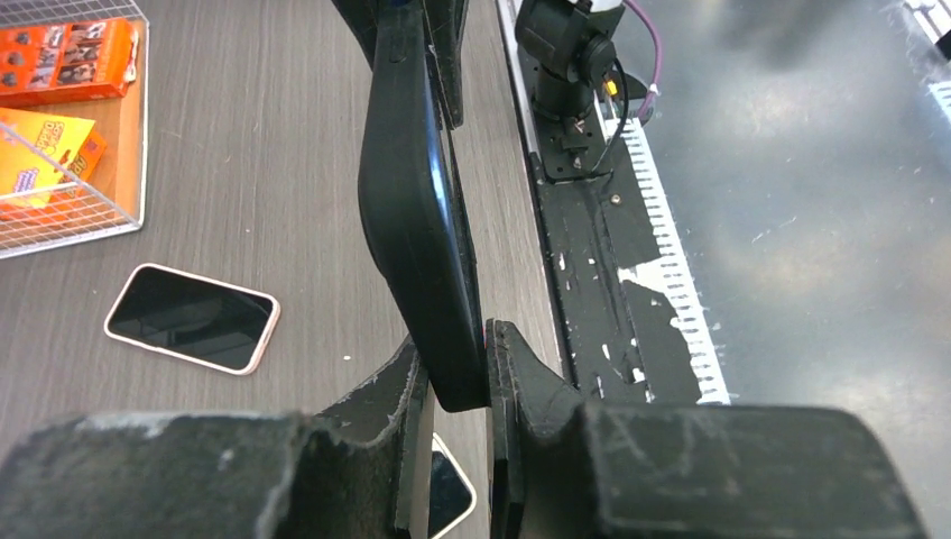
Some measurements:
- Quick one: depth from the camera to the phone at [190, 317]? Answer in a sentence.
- The distance from the camera to the phone at [190, 317] is 44.6 centimetres.
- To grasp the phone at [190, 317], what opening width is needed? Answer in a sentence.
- Edge to edge, the phone at [190, 317] spans 7.7 centimetres.
